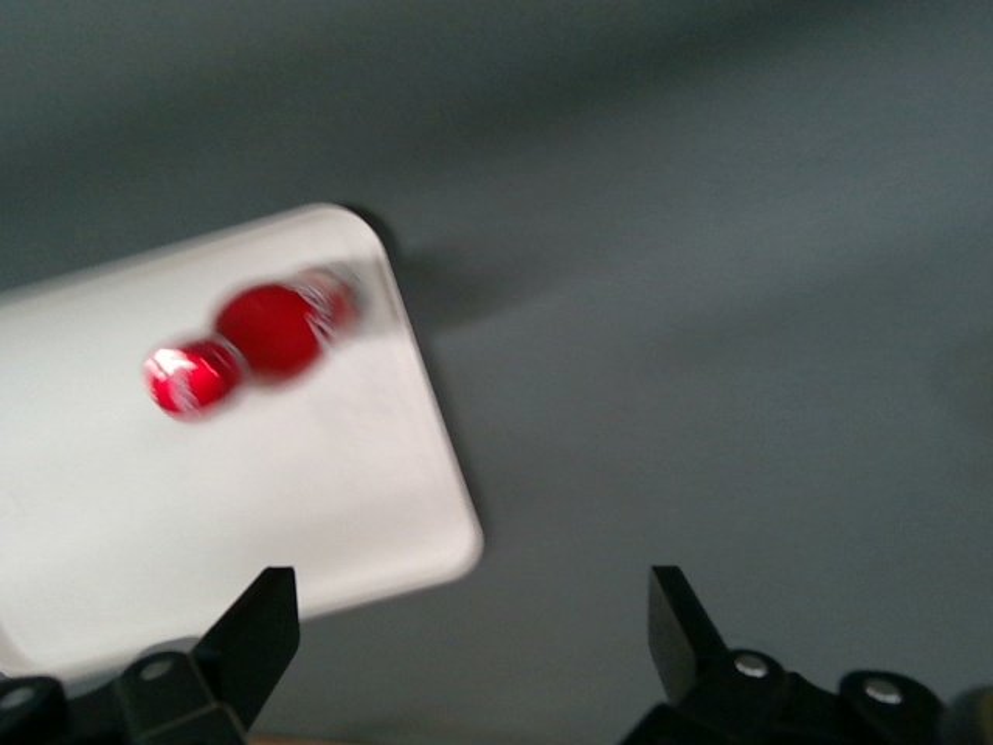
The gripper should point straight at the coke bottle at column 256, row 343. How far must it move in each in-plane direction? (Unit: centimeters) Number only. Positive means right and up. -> [-8.9, 5.4]
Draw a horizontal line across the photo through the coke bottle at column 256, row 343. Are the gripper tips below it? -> Yes
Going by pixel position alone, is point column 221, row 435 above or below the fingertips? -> Above
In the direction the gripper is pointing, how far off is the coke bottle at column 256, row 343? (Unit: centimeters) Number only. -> 9.0
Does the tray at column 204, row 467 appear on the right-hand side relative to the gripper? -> No
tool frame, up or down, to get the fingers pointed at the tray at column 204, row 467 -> down
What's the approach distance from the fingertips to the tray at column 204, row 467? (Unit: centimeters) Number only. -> 24.4
